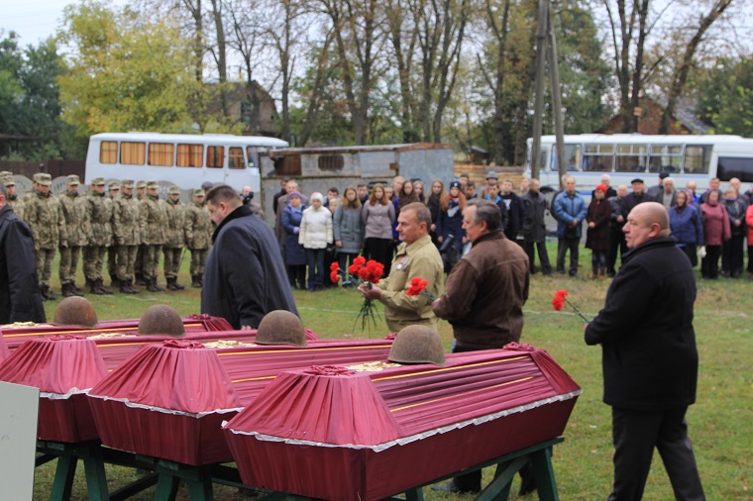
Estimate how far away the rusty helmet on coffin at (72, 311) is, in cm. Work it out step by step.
Opposite edges: (53, 317), (97, 318)
Actual size ≈ 27.1 cm
Size in pixels = √((97 − 53)² + (318 − 317)²) = 44 px
Focal length ≈ 980 px
Distance = focal length × actual size / size in pixels = 980 × 27.1 / 44 = 603.6 cm
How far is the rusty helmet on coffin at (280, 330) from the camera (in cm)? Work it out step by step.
Opposite edges: (255, 339), (307, 339)
Actual size ≈ 27.7 cm
Size in pixels = 307 − 255 = 52 px
Distance = focal length × actual size / size in pixels = 980 × 27.7 / 52 = 522.0 cm
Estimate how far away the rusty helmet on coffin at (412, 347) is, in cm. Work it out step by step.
Opposite edges: (387, 357), (445, 357)
Actual size ≈ 27.7 cm
Size in pixels = 445 − 387 = 58 px
Distance = focal length × actual size / size in pixels = 980 × 27.7 / 58 = 468.0 cm
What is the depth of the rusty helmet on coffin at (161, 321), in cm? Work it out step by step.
Opposite edges: (138, 326), (184, 326)
Actual size ≈ 26.6 cm
Size in pixels = 184 − 138 = 46 px
Distance = focal length × actual size / size in pixels = 980 × 26.6 / 46 = 566.7 cm
